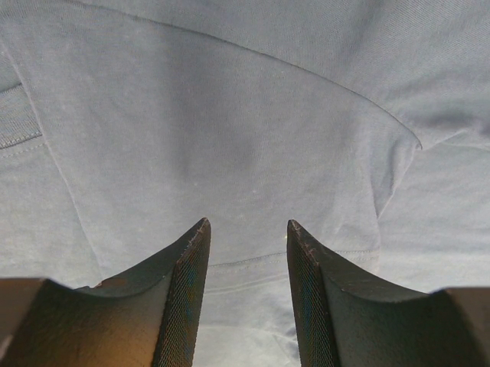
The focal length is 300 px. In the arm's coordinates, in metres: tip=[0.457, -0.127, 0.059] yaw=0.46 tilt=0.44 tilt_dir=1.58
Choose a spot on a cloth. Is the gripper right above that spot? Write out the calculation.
Cloth: at (253, 115)
Going straight down, the gripper lands at: (233, 185)
Error right in the picture ≈ 0.011 m
Error up in the picture ≈ 0.046 m
Picture right, in the arm's axes = (cos(yaw), sin(yaw)) = (cos(0.46), sin(0.46)) = (0.896, 0.444)
Picture up, in the arm's axes = (-sin(yaw), cos(yaw)) = (-0.444, 0.896)
Move = error right × picture right + error up × picture up = 0.011 × (0.896, 0.444) + 0.046 × (-0.444, 0.896) = (-0.011, 0.046) m
Goal = tip + move = (0.457, -0.127) + (-0.011, 0.046) = (0.446, -0.081) m
Distance to move = √((-0.011)² + 0.046²) = 0.047 m
Lined up (within 0.02 m)? 0.047 ≥ 0.02, so no
